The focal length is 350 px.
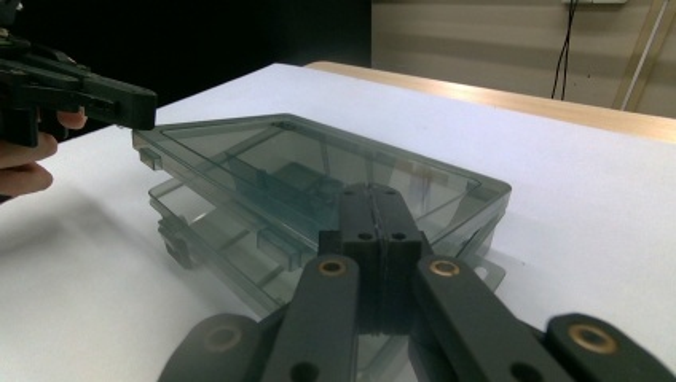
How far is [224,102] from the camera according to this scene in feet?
1.59

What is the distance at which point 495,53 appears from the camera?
53.61 inches

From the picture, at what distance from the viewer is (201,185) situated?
17.9 centimetres

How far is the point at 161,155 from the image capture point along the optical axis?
0.21 metres

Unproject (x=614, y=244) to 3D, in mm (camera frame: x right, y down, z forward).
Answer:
(169, 33, 209)

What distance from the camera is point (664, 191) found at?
0.787ft

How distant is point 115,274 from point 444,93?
0.43 m

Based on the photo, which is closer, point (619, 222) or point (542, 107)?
point (619, 222)

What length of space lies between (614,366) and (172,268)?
0.24 meters

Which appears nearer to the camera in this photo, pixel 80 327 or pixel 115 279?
pixel 80 327

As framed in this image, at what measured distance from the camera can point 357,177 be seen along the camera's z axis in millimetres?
254

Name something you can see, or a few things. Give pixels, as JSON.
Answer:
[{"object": "box", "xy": [311, 187]}]

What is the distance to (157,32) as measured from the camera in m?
0.81

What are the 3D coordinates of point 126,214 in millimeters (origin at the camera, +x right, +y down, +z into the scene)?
(-179, 20, 294)

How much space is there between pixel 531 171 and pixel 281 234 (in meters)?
0.23

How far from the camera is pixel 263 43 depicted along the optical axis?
101.1 centimetres

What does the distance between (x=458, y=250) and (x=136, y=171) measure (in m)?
0.33

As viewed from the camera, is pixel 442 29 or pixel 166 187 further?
pixel 442 29
